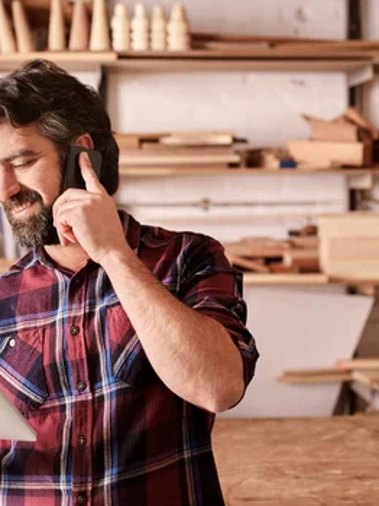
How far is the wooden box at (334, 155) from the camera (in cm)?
367.6
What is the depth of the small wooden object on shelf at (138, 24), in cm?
367.8
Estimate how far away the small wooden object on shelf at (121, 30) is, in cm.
367.6
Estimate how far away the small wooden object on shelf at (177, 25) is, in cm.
368.6
